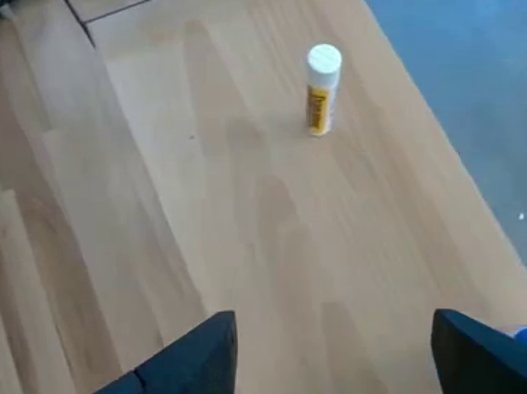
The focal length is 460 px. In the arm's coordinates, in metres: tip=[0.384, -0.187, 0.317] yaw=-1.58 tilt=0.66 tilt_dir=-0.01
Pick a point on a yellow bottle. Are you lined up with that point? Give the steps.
Yellow bottle: pixel (322, 90)
Where the gripper would land if it went straight down: (315, 368)
Gap right in the image ≈ 0.004 m
Gap up in the image ≈ 0.150 m
Image right, in the arm's axes = (cos(yaw), sin(yaw)) = (cos(-1.58), sin(-1.58)) = (-0.009, -1.000)
Image up, in the arm's axes = (-sin(yaw), cos(yaw)) = (1.000, -0.009)
Move = gap right · image right + gap up · image up = 0.004 · (-0.009, -1.000) + 0.150 · (1.000, -0.009) = (0.150, -0.005) m
New position = tip + move = (0.384, -0.187) + (0.150, -0.005) = (0.534, -0.192) m
Length of the move = √(0.150² + (-0.005)²) = 0.150 m
Lined up (within 0.02 m)? 0.150 ≥ 0.02, so no
